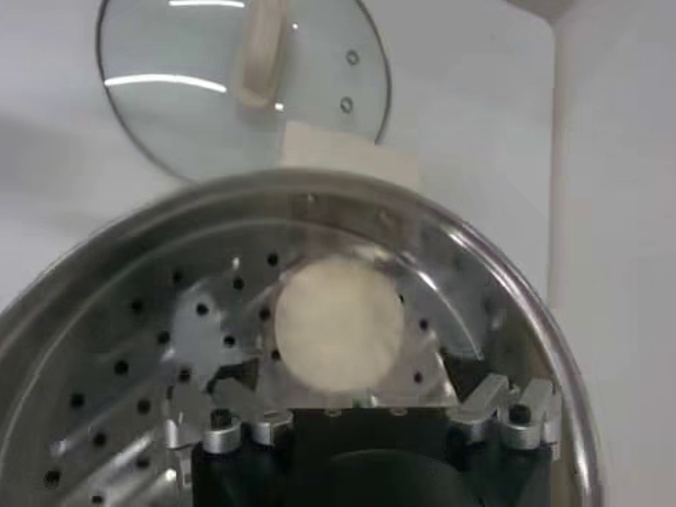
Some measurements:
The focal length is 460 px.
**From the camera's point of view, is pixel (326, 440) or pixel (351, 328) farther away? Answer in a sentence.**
Pixel (351, 328), it's more distant.

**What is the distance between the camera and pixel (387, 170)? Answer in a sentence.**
I'd say 24.4 cm.

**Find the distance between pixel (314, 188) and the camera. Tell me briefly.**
21.2 cm, roughly.

